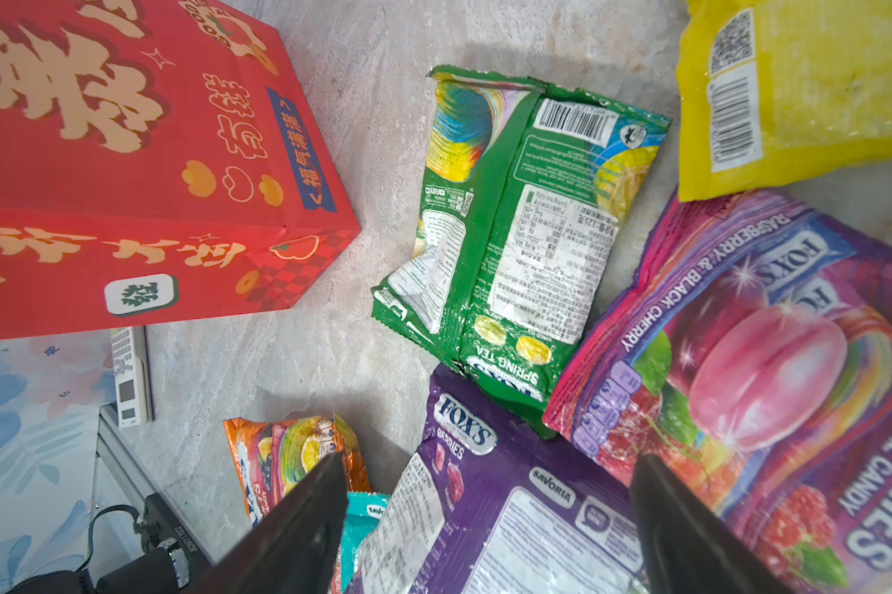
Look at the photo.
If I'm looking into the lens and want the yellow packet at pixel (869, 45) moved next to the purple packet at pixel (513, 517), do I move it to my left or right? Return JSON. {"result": "right"}
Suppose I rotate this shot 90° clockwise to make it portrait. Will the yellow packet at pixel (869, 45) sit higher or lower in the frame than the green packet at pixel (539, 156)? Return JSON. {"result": "lower"}
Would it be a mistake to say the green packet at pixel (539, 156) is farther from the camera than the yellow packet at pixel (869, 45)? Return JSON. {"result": "no"}
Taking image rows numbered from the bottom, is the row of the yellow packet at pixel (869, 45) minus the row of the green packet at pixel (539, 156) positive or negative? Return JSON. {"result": "positive"}
